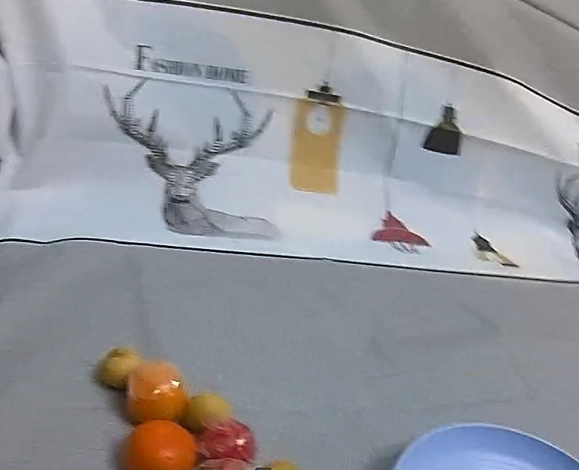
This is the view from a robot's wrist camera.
Is the spot at <137, 146> nearer the camera than the spot at <561, 124>, or is it the reverse? Reply in plain English. Should be the spot at <137, 146>.
I want the one farther from the camera, the spot at <558, 291> or the spot at <15, 207>. Reply in plain English. It would be the spot at <558, 291>.
What is the direct line distance between the spot at <15, 207> and the spot at <558, 291>? Reply in plain English. About 64.2 centimeters.
How far away from the viewer does the spot at <571, 385> sit? Reply in plain English. 48.3 centimeters.
Tell me the distance between the camera and the spot at <242, 399>. Reply in plain English. It's 35.9 centimeters away.
I'm checking: the spot at <367, 241> further than 30 centimeters from the camera? Yes
What's the distance between the spot at <137, 146> and the spot at <561, 124>? Reply in plain English. Approximately 58.3 centimeters.
